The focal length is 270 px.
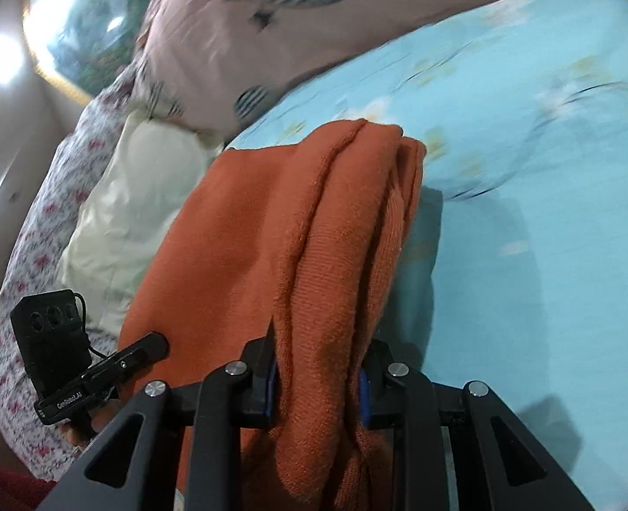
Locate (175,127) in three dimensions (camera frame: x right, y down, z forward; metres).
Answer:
(-0.376, -0.344, 0.606)

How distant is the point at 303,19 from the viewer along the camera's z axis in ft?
0.88

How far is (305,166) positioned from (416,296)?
0.341ft

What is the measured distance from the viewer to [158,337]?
0.15 meters

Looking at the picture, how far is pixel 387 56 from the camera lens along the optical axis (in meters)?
0.26

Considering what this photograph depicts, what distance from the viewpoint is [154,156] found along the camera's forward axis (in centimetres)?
56.4

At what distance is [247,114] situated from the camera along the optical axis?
512mm

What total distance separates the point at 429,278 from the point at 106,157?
32.00 inches

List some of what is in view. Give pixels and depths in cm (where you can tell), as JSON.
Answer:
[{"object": "flowered cloth", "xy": [41, 232]}, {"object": "cream pillow", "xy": [120, 205], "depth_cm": 51.4}]

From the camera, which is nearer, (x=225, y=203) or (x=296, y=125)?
(x=225, y=203)

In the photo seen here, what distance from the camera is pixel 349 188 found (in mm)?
99

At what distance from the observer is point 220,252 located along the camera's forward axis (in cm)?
15.8

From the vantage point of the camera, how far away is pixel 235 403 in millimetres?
67

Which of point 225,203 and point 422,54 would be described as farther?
point 422,54

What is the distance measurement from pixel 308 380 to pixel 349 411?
0.055 feet

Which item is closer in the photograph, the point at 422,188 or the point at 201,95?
the point at 422,188

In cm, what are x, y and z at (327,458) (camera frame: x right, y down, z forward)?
(0.4, 6.1, 6.5)

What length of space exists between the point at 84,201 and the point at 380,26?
77.4cm
